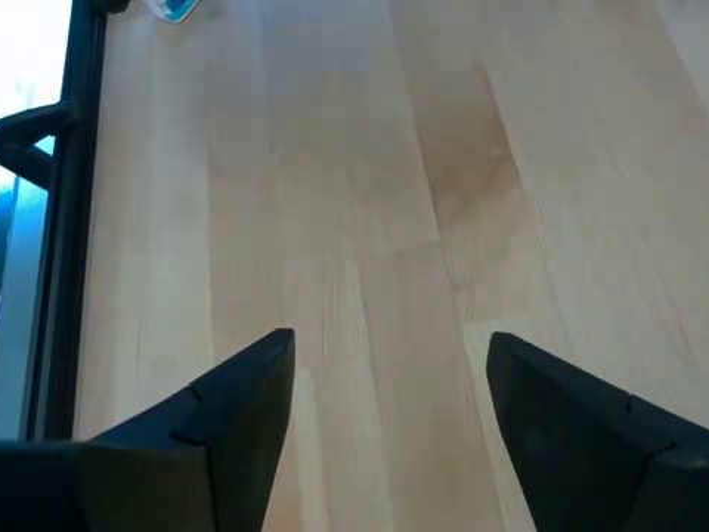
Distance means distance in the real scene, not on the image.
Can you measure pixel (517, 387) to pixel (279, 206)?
228 millimeters

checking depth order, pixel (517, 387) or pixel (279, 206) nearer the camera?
pixel (517, 387)

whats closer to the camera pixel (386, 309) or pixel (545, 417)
pixel (545, 417)

